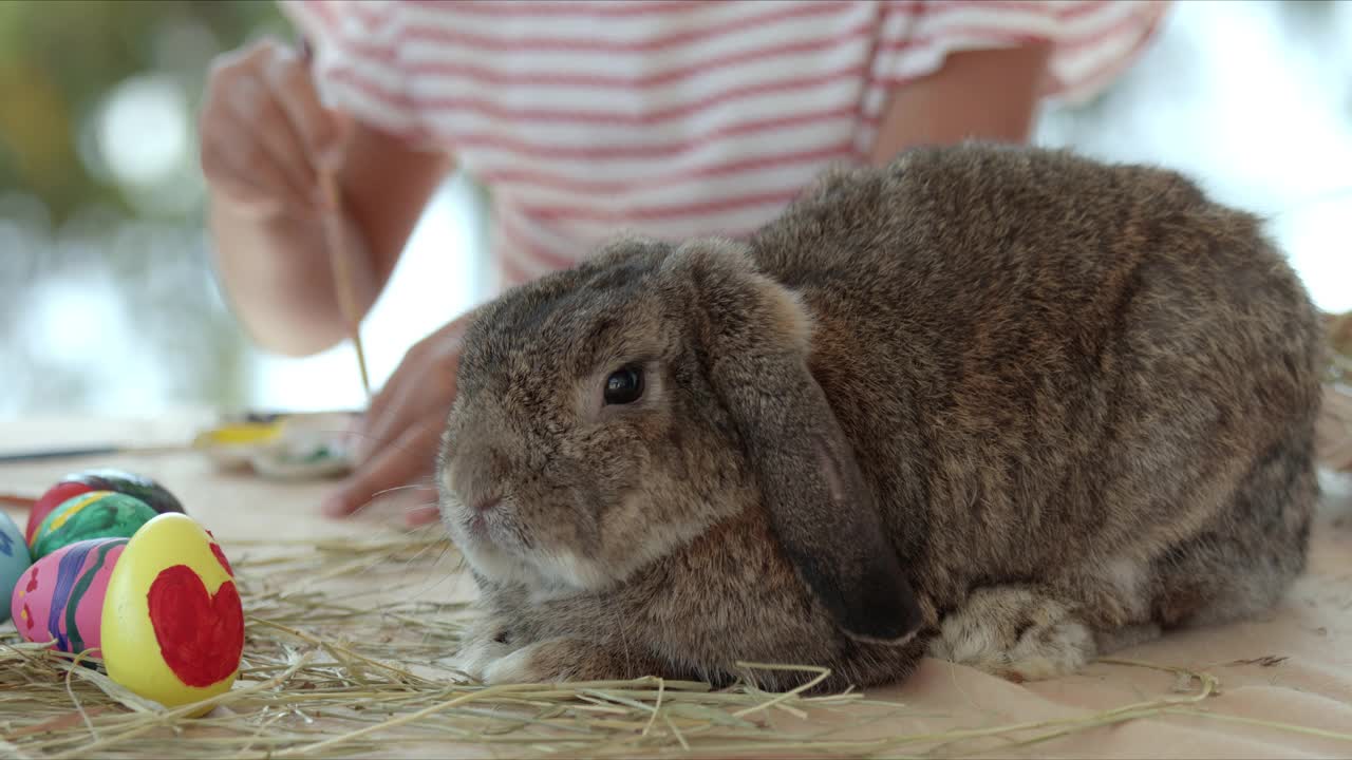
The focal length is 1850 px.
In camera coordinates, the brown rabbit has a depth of 584mm.
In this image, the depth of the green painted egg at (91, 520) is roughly 617mm.
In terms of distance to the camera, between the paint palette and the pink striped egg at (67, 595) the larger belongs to the paint palette.
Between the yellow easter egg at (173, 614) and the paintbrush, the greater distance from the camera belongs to the paintbrush.
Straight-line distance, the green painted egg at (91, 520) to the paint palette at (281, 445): 277mm.
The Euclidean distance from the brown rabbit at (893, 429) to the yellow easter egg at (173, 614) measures 225mm.
